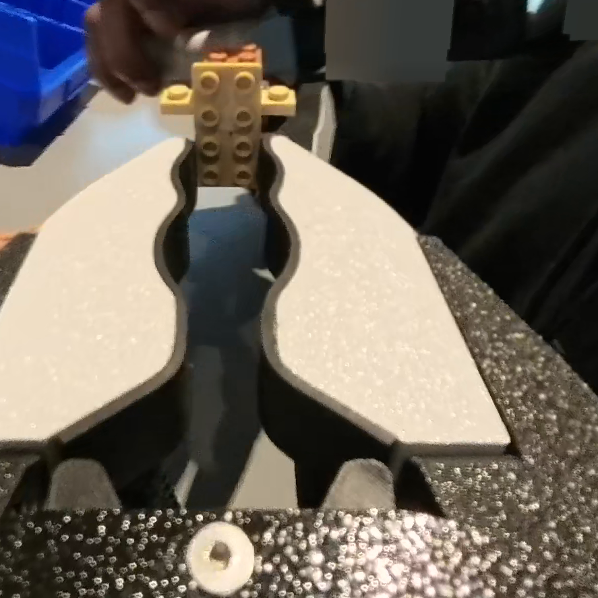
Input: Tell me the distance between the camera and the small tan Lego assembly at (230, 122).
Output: It's about 12.0 centimetres away.
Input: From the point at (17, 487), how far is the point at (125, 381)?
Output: About 1.6 centimetres.
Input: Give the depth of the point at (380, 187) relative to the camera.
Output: The point at (380, 187) sits about 42.1 centimetres away.
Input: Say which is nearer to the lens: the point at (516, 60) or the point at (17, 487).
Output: The closer one is the point at (17, 487).
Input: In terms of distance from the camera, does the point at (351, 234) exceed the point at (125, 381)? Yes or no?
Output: Yes.
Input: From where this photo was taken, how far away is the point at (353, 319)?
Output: The point at (353, 319) sits about 8.2 centimetres away.
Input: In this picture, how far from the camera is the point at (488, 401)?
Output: I'd say 7.5 centimetres.
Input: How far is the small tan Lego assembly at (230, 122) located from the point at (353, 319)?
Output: Around 6.3 centimetres, point to point.
